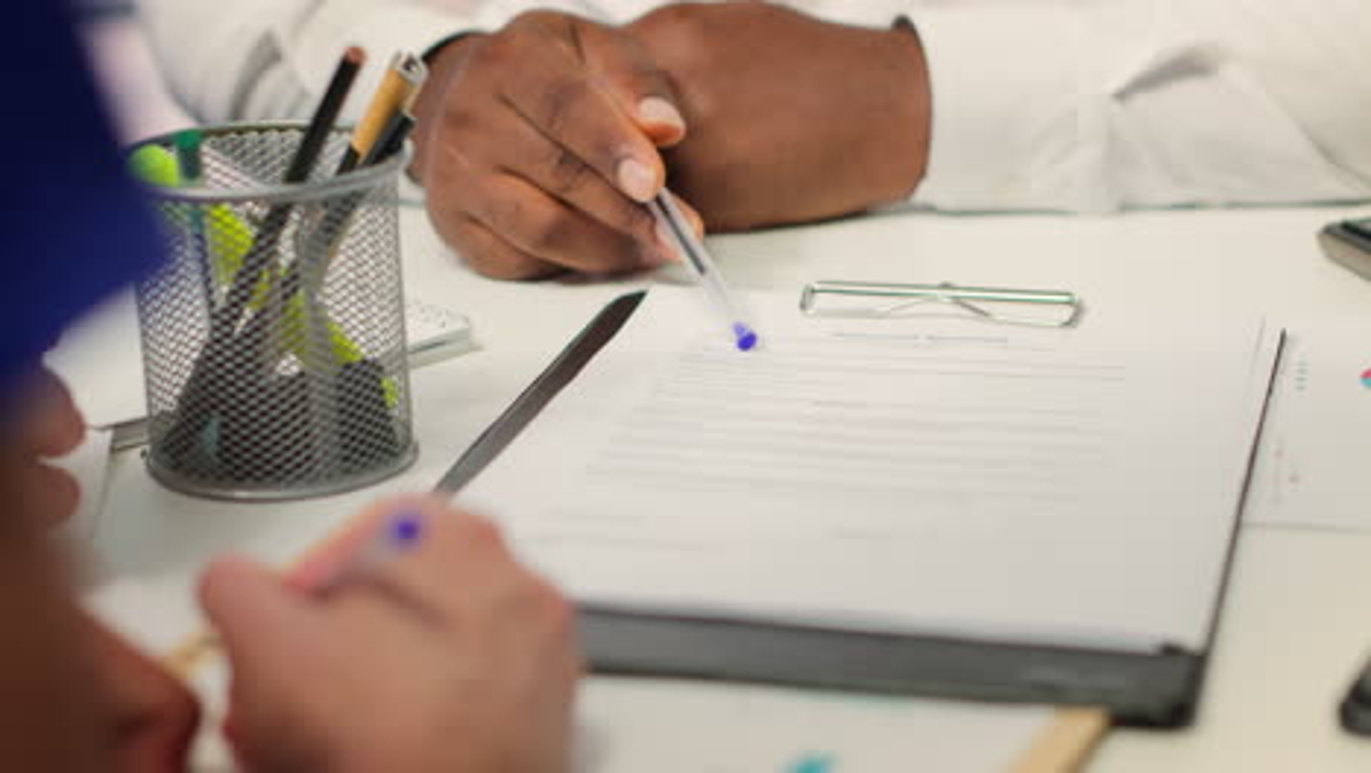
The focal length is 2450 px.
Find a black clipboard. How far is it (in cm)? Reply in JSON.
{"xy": [851, 651], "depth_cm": 61.4}
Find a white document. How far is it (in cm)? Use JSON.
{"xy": [894, 472], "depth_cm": 70.6}
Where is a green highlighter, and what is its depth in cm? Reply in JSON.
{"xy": [238, 247], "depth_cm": 70.7}
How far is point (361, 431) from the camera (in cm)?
73.3
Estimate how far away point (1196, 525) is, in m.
0.673
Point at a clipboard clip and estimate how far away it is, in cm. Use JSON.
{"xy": [947, 297], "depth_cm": 86.1}
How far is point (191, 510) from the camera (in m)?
0.715
